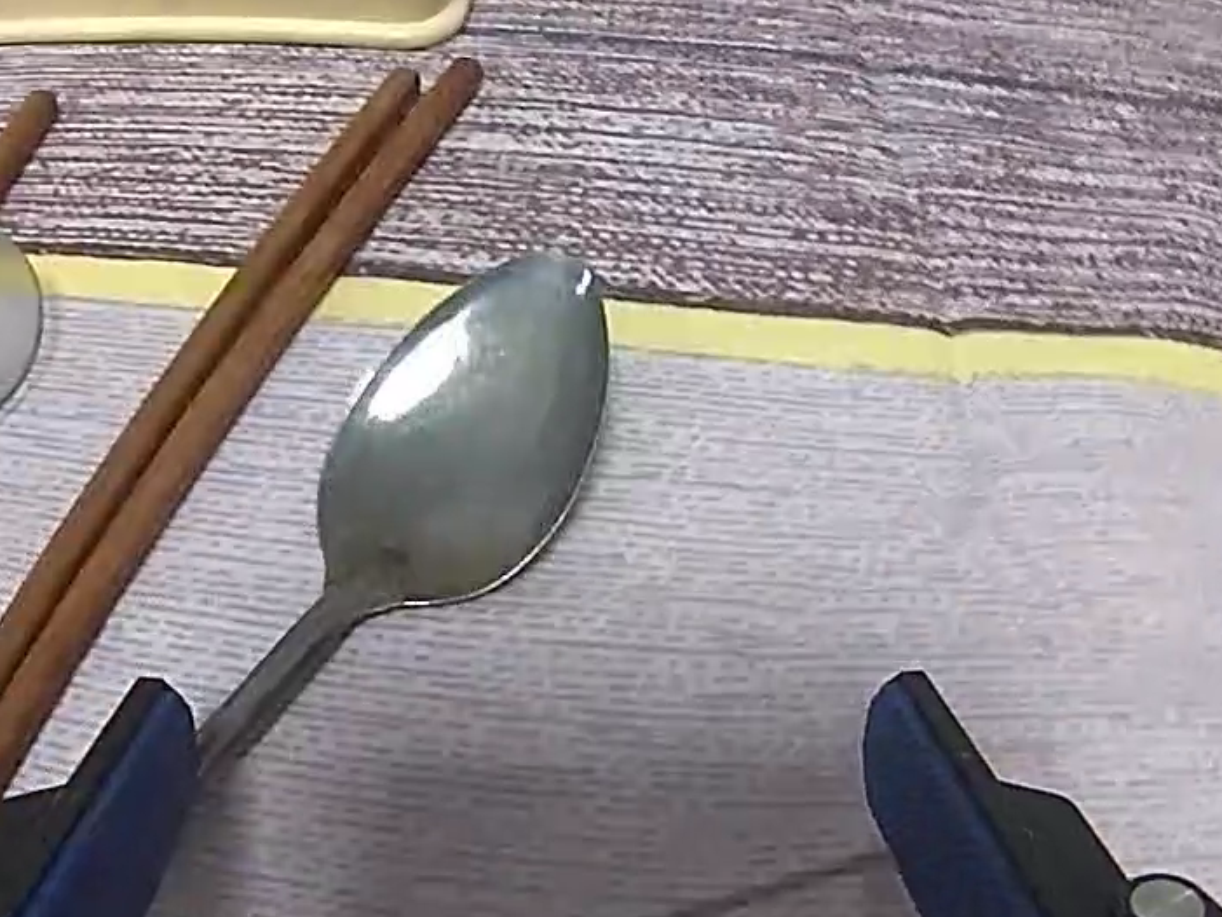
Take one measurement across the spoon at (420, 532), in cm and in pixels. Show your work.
Physical size ~ 2.9 cm
Edges: (319, 482), (511, 578)
Apparent size = sqrt((511 - 319)**2 + (578 - 482)**2) = 215 px
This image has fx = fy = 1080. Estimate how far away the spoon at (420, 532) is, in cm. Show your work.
Distance from the camera = focal length * physical size / apparent size = 1080 * 2.9 / 215 = 14.6 cm
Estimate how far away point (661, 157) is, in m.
0.208
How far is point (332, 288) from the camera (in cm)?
18.3
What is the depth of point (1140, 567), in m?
0.146
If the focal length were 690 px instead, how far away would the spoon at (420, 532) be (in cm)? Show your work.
Distance from the camera = focal length * physical size / apparent size = 690 * 2.9 / 215 = 9.3 cm
